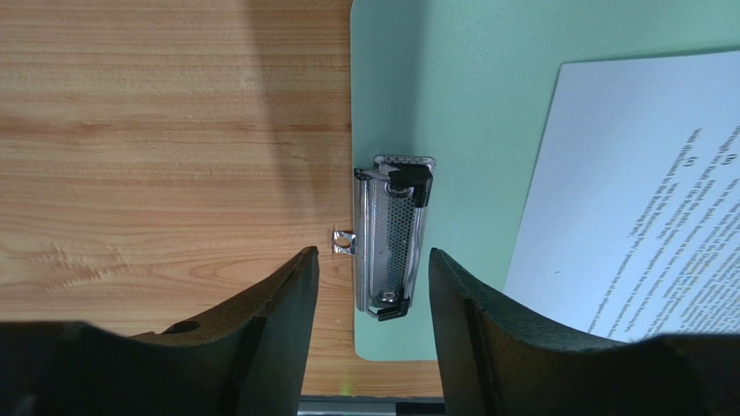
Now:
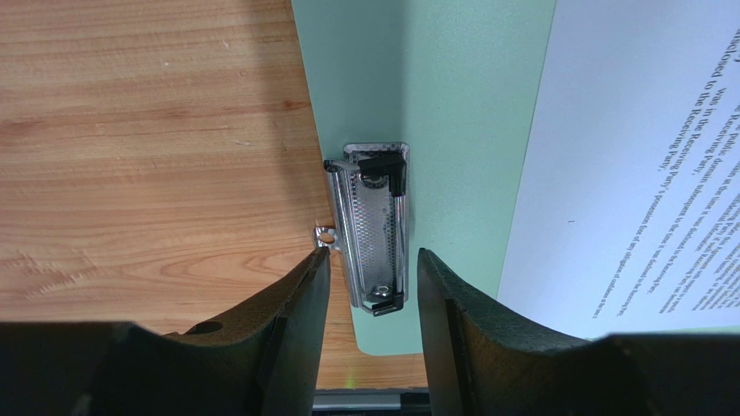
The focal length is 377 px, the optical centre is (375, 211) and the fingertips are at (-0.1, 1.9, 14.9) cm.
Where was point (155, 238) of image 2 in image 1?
[193, 240]
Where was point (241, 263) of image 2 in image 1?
[271, 268]
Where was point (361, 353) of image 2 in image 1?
[360, 359]
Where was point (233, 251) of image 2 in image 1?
[266, 256]
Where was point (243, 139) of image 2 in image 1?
[300, 154]
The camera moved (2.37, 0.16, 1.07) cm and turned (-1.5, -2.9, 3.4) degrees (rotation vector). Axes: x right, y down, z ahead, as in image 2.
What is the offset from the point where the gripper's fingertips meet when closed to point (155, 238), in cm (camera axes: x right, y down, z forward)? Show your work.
In image 1: (193, 240)
Lens distortion: small
Corrected for the turn = (193, 240) rotated by (1.5, 2.9, -3.4) degrees = (218, 239)
Shift in x = 218 - 155 = 63 px
Pixels from centre = 218 - 375 = -157 px
Depth = (focal length × move right - pixels from centre × move ahead) / shift = (377 × 2.37 - (-157) × 1.07) / 63 = (893.49 - (-167.99)) / 63 = 1061.48 / 63 = 16.8 cm
Right of the camera = (x - centre x) × depth / focal length = (155 - 375) × 16.8 / 377 = -9.8 cm
Down from the camera = (y - centre y) × depth / focal length = (238 - 211) × 16.8 / 377 = 1.2 cm
Offset = (right, down, depth) - fingertips = (-9.8, 1.2, 16.8) - (-0.1, 1.9, 14.9) = (-9.7, -0.7, 1.9) cm
Is that point where the fingertips would close? no
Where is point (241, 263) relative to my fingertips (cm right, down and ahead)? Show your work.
In image 1: (271, 268)
Lens distortion: small
Corrected for the turn = (271, 268) rotated by (1.5, 2.9, -3.4) degrees = (295, 263)
Shift in x = 295 - 241 = 54 px
Pixels from centre = 295 - 375 = -80 px
Depth = (focal length × move right - pixels from centre × move ahead) / shift = (377 × 2.37 - (-80) × 1.07) / 54 = (893.49 - (-85.6)) / 54 = 979.09 / 54 = 18.1 cm
Right of the camera = (x - centre x) × depth / focal length = (241 - 375) × 18.1 / 377 = -6.4 cm
Down from the camera = (y - centre y) × depth / focal length = (263 - 211) × 18.1 / 377 = 2.5 cm
Offset = (right, down, depth) - fingertips = (-6.4, 2.5, 18.1) - (-0.1, 1.9, 14.9) = (-6.3, 0.6, 3.2) cm
Is that point where the fingertips would close? no
